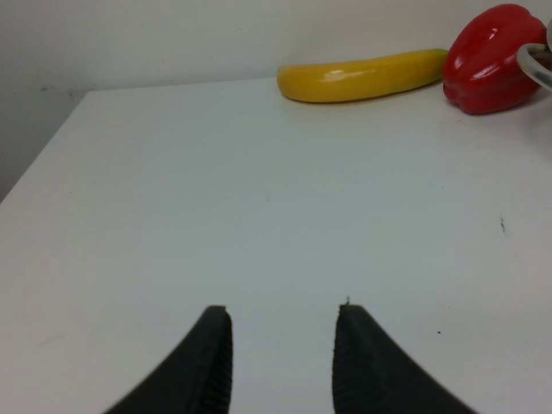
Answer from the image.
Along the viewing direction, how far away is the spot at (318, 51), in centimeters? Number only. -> 53.2
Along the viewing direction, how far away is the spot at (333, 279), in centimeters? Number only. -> 31.6
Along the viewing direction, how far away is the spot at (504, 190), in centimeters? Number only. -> 37.1
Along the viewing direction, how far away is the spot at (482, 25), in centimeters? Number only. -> 44.7
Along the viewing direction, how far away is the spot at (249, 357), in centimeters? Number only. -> 27.7
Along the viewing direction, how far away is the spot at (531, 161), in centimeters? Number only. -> 39.6
